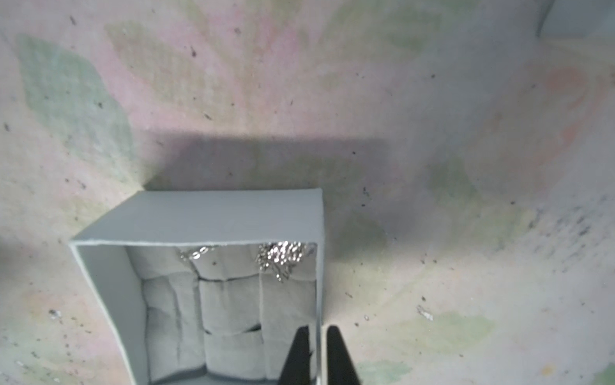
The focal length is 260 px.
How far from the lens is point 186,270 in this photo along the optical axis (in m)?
0.108

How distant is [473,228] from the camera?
0.110 metres

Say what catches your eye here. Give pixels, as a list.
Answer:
- necklace (280, 255)

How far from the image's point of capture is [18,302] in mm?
130

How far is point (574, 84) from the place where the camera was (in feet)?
0.287

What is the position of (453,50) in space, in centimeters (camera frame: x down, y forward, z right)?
(-4.3, 8.5, 4.8)

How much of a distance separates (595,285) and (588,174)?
0.187 feet

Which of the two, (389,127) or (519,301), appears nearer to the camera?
(389,127)

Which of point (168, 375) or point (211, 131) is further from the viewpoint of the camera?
point (168, 375)

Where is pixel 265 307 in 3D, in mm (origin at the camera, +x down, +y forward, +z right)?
(44, 109, -17)

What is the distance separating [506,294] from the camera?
0.404ft

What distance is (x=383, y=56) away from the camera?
0.086m

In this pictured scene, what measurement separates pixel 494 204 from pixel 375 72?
70 mm

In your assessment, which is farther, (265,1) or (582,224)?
(582,224)

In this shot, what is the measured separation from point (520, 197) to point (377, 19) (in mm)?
85

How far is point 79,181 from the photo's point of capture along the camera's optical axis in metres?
0.105

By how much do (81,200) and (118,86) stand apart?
4.8cm

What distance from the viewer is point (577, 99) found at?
0.089m
